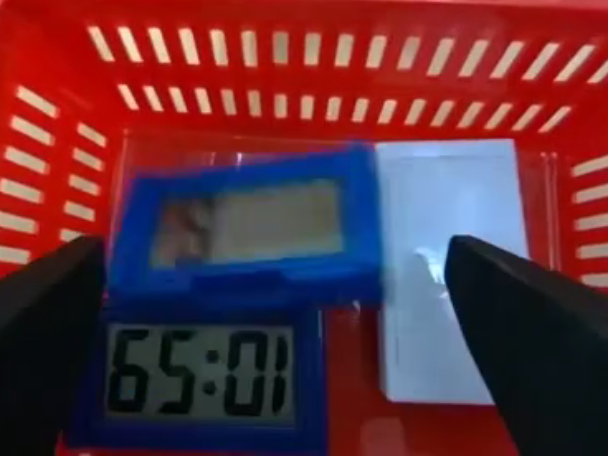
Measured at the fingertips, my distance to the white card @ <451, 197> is 4.8 centimeters.
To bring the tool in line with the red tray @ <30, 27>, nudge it left.
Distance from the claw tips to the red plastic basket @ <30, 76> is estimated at 6.7 centimeters.
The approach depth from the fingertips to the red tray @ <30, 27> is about 2.1 centimeters.
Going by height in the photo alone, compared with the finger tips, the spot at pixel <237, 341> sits lower.
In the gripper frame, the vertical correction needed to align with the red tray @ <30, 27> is 4.4 centimeters up.
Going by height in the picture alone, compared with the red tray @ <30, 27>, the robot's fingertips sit lower.
